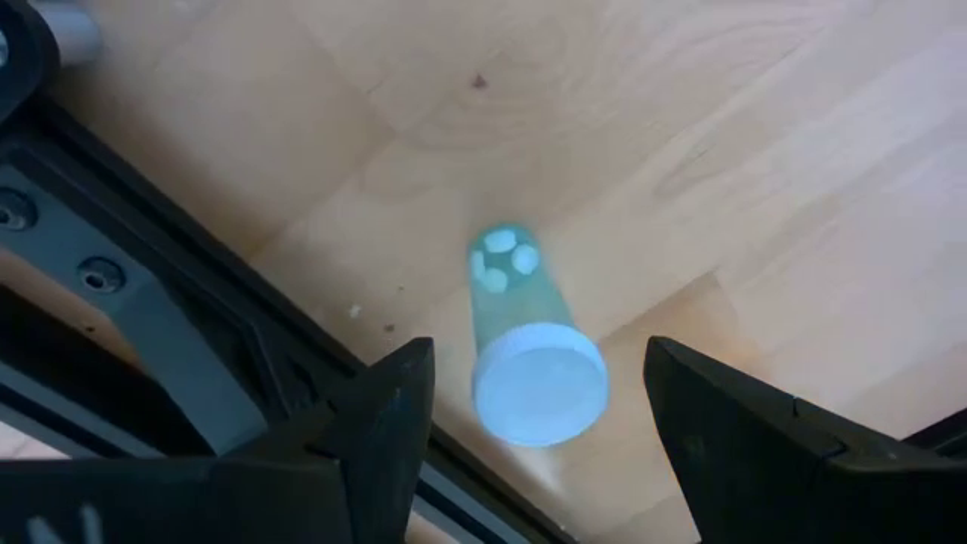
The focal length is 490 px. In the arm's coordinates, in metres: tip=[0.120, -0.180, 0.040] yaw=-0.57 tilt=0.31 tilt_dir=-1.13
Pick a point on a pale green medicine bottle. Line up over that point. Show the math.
Pale green medicine bottle: at (520, 340)
Where the gripper would land: (532, 362)
Gap right in the image ≈ -0.006 m
Gap up in the image ≈ 0.014 m
Image right, in the arm's axes = (cos(yaw), sin(yaw)) = (cos(-0.57), sin(-0.57)) = (0.842, -0.540)
Image up, in the arm's axes = (-sin(yaw), cos(yaw)) = (0.540, 0.842)
Move = gap right × image right + gap up × image up = -0.006 × (0.842, -0.540) + 0.014 × (0.540, 0.842) = (0.003, 0.015) m
New position = tip + move = (0.120, -0.180) + (0.003, 0.015) = (0.123, -0.165) m
Length of the move = √(0.003² + 0.015²) = 0.015 m
Lined up already (within 0.02 m)? 0.015 < 0.02, so yes
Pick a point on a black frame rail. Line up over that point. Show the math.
Black frame rail: at (166, 348)
Where the gripper would land: (532, 362)
Gap right in the image ≈ -0.079 m
Gap up in the image ≈ 0.003 m
Image right, in the arm's axes = (cos(yaw), sin(yaw)) = (cos(-0.57), sin(-0.57)) = (0.842, -0.540)
Image up, in the arm's axes = (-sin(yaw), cos(yaw)) = (0.540, 0.842)
Move = gap right × image right + gap up × image up = -0.079 × (0.842, -0.540) + 0.003 × (0.540, 0.842) = (-0.065, 0.045) m
New position = tip + move = (0.120, -0.180) + (-0.065, 0.045) = (0.055, -0.135) m
Length of the move = √((-0.065)² + 0.045²) = 0.079 m
Lined up already (within 0.02 m)? 0.079 ≥ 0.02, so no
